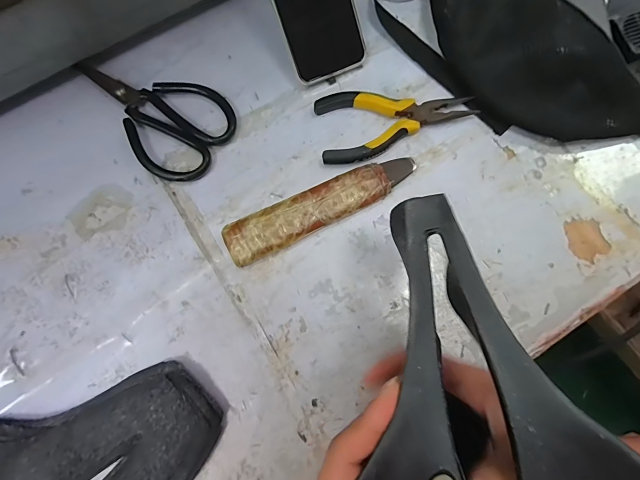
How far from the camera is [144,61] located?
37.0cm

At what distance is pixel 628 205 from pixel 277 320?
0.353 m

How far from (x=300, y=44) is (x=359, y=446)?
342 mm

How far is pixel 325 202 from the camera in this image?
0.329m

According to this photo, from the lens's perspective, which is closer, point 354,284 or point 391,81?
point 354,284

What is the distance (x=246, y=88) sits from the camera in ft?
1.217

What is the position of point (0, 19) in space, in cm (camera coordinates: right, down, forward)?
(-25.5, -17.6, 28.6)

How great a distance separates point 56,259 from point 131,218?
0.076 metres

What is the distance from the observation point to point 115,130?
1.148 ft

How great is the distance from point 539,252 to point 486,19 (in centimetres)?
22.9

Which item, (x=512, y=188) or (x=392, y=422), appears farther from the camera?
(x=512, y=188)

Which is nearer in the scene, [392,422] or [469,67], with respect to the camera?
[392,422]

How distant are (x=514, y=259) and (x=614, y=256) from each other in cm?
9.4

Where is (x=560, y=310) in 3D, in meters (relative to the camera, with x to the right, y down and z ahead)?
(0.219, 0.064, 0.326)

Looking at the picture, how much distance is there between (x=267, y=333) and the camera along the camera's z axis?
322mm

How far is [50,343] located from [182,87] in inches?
10.60

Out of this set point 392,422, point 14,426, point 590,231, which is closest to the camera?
point 392,422

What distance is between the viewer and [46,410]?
12.03 inches

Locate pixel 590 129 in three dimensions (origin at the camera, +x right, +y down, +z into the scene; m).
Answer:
(0.268, -0.109, 0.355)

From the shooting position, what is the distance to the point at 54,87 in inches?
14.49

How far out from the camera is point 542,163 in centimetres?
35.4

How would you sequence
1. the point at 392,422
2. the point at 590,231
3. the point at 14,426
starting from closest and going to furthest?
1. the point at 392,422
2. the point at 14,426
3. the point at 590,231

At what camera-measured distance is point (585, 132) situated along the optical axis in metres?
0.357
